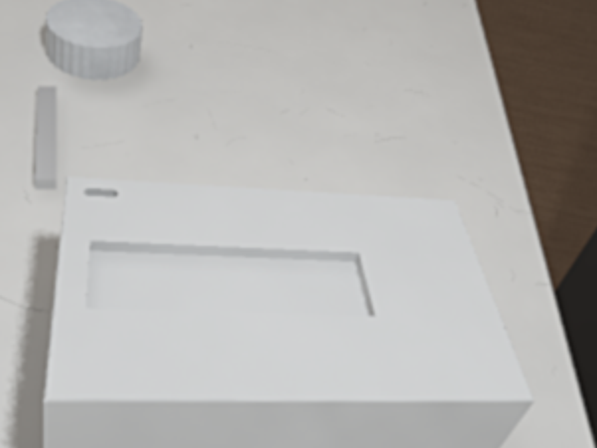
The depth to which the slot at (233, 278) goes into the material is 0.5 cm.
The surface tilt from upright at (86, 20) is 90 deg.
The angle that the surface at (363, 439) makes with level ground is 90 deg.
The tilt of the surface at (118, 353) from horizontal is 0 deg.
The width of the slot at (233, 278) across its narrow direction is 3.0 cm.
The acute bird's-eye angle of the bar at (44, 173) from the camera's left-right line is 78 deg.
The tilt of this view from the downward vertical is 46 deg.
